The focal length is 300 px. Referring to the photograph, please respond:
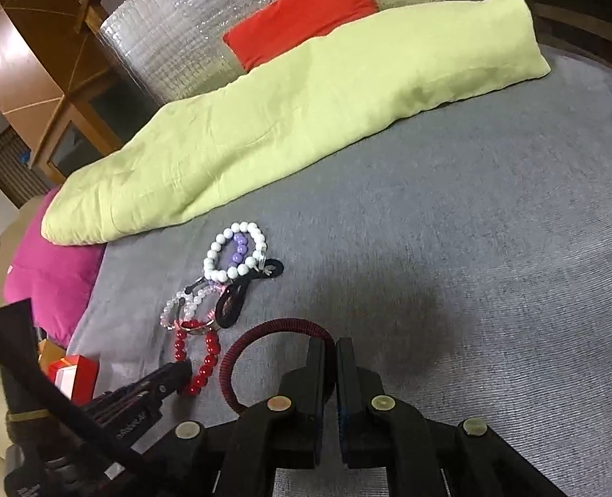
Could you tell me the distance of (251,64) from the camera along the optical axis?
70.8 centimetres

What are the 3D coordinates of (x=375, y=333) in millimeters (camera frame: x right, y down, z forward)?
(38, 47, 156)

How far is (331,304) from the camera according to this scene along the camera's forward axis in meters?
0.184

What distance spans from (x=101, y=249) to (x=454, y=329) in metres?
0.654

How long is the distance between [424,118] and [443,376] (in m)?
0.252

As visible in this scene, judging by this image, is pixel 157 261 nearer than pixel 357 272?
No

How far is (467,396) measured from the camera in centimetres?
10.9

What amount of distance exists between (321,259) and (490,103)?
237mm

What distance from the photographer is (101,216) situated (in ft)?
1.366

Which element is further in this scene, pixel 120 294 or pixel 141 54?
pixel 141 54

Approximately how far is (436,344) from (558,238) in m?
0.100

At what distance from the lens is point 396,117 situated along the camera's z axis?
27.6cm

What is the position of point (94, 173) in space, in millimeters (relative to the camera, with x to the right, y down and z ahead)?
(-429, -158, 472)

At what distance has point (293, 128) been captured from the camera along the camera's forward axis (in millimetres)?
320

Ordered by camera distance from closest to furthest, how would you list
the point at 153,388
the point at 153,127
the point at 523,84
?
1. the point at 153,388
2. the point at 523,84
3. the point at 153,127

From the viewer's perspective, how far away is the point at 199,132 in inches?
13.94

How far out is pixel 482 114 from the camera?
0.227 meters

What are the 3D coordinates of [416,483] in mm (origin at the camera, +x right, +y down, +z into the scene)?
(22, 48, 43)

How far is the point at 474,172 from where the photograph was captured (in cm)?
19.1

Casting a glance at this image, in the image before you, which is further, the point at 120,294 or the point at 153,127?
the point at 153,127

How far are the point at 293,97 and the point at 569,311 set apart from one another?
13.60 inches

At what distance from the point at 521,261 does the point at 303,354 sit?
0.141m

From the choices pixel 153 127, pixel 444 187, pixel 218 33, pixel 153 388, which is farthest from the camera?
pixel 218 33
